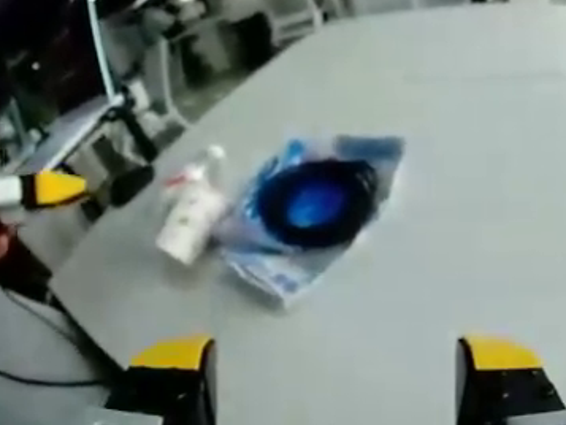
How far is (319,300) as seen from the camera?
0.885 feet

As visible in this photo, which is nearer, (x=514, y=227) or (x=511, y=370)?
(x=511, y=370)

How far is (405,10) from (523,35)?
1.980 ft

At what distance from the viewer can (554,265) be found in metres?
0.194

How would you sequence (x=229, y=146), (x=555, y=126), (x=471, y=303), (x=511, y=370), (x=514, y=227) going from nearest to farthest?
1. (x=511, y=370)
2. (x=471, y=303)
3. (x=514, y=227)
4. (x=555, y=126)
5. (x=229, y=146)

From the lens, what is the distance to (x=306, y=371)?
227 mm

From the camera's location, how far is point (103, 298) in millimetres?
382

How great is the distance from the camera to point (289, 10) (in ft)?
8.942

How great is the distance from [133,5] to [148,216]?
5041 mm

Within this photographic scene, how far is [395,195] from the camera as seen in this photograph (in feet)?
1.061

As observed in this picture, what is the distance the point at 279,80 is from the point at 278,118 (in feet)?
0.712

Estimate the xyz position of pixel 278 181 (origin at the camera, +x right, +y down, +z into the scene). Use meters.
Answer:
(-0.005, -0.032, 0.349)

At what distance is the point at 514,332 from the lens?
7.05 inches

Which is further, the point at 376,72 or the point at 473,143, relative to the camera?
the point at 376,72

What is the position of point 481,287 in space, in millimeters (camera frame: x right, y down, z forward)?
(145, 59, 215)

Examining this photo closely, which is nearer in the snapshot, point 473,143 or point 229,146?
point 473,143

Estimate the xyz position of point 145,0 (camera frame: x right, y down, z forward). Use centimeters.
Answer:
(-213.2, -300.8, 391.7)

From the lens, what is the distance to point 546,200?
0.237 m

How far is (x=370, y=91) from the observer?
20.52 inches

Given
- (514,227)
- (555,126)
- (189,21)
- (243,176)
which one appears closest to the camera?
(514,227)

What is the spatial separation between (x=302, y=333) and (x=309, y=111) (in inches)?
15.55

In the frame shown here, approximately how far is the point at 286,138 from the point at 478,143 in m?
0.276

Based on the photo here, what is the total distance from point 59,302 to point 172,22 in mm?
4661
